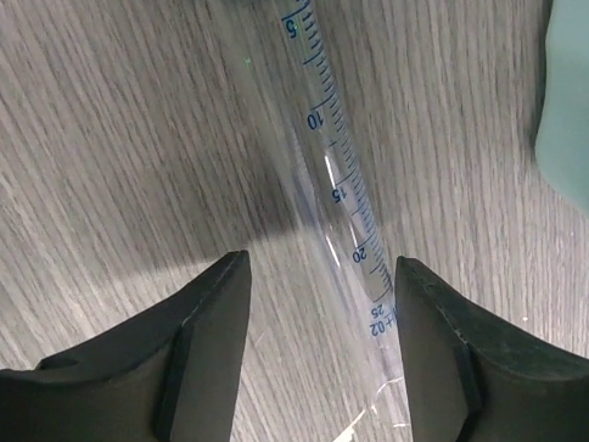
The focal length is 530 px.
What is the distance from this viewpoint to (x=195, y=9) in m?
0.128

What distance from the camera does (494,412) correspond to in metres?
0.063

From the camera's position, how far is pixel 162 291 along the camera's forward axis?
0.158 m

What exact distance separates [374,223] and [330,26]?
59mm

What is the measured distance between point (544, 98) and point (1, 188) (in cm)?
15.7

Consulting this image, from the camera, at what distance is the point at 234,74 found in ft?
0.446

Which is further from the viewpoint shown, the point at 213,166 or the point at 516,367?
the point at 213,166

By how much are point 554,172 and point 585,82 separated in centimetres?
3.1

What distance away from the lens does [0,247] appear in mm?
142

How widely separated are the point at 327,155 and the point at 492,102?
0.181 feet

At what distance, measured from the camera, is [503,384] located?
0.060 m

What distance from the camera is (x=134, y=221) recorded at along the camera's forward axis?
14.7cm

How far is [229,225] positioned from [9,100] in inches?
2.48

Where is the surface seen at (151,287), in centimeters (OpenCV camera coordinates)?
(-4.1, 1.9, 15.6)

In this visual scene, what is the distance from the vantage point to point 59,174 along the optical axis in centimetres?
13.7

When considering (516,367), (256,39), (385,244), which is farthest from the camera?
(385,244)

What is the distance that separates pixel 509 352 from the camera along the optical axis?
0.259ft

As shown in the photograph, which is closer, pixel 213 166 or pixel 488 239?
pixel 213 166

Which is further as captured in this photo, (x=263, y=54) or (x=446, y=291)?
(x=263, y=54)

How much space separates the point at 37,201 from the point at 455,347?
0.110m

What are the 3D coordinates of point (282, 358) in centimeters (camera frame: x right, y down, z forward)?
(-0.3, 4.6, 17.8)

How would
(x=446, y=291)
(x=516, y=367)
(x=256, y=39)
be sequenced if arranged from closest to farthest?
1. (x=516, y=367)
2. (x=446, y=291)
3. (x=256, y=39)

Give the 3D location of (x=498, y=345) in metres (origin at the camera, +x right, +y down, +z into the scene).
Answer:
(0.033, 0.020, 0.083)
